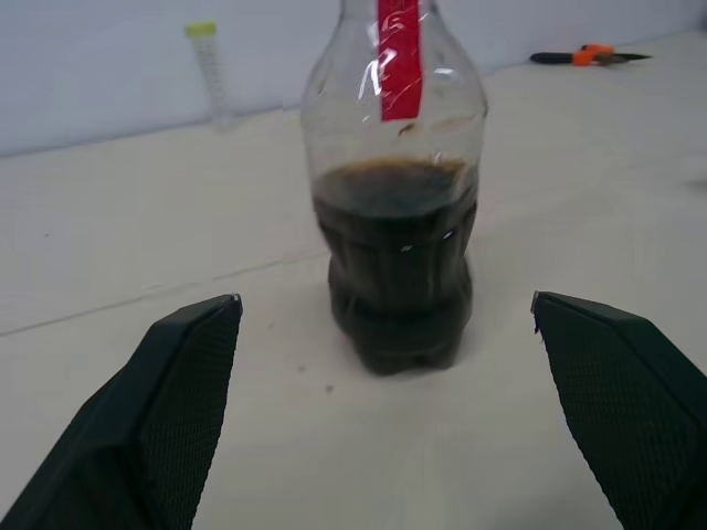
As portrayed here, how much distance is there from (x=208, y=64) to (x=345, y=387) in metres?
0.43

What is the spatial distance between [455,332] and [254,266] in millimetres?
126

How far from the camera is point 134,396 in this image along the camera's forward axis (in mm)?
61

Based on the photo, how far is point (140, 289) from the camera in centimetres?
24.4

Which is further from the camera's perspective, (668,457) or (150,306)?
(150,306)

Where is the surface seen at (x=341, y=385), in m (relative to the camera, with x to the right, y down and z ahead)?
(-0.004, 0.049, 0.179)

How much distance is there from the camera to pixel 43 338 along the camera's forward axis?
0.22 m

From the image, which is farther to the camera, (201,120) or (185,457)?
(201,120)

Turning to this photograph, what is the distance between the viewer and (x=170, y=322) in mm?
77

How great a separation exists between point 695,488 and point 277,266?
0.701 ft

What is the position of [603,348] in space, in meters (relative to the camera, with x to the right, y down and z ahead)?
(0.044, 0.014, 0.076)

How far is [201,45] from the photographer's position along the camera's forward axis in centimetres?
46.3

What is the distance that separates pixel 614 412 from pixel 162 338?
77 mm

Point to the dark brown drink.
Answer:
[396, 277]

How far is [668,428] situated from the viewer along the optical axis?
0.06 meters

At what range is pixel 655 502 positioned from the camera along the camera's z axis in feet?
0.21

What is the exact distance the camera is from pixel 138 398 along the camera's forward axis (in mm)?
61

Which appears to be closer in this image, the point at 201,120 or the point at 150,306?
the point at 150,306
